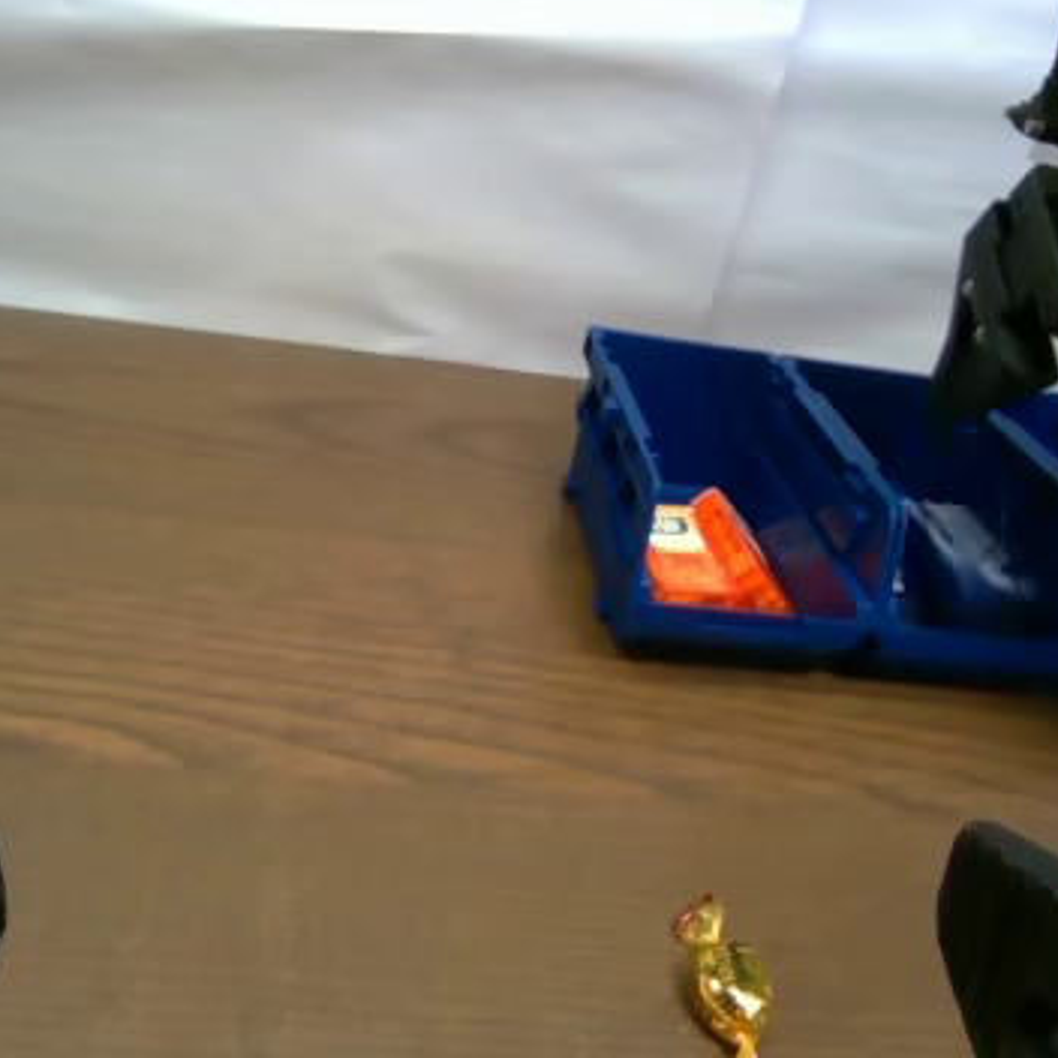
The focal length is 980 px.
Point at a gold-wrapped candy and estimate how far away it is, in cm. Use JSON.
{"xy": [728, 987], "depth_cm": 26.7}
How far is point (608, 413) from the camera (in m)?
0.411
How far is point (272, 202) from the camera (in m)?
0.551
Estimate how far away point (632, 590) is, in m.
0.377
